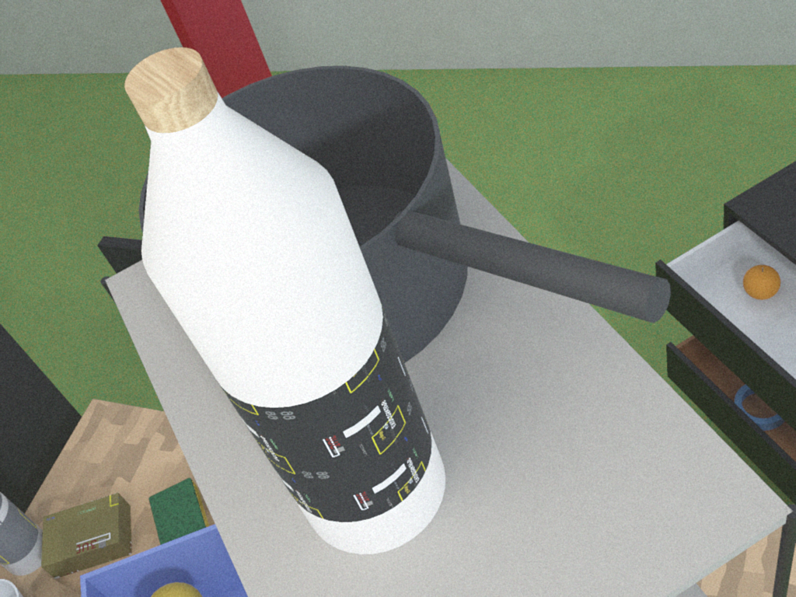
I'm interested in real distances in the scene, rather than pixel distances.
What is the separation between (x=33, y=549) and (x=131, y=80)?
128.9cm

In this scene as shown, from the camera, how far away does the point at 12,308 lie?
307.4 cm

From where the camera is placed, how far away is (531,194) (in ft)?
9.377

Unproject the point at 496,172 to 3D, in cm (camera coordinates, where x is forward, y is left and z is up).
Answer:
(295.5, -30.1, 38.7)

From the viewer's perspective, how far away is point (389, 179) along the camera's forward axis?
73.8 centimetres

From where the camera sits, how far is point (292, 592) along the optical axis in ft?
1.809

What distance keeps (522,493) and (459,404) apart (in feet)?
0.247

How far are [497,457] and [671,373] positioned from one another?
1.511m

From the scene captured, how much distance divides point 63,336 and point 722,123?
2.081 m

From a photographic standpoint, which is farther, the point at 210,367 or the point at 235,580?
the point at 235,580

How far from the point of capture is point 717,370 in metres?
2.008

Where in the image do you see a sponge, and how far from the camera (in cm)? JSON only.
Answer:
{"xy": [178, 511], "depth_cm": 146.0}

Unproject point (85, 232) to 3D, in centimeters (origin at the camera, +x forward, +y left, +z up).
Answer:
(323.1, 104.8, 22.0)

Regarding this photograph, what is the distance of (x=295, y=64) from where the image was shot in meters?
3.523

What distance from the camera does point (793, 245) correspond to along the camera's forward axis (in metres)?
1.677

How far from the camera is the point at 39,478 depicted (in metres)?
1.713

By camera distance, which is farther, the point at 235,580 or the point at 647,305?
the point at 235,580

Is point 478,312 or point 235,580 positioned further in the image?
point 235,580
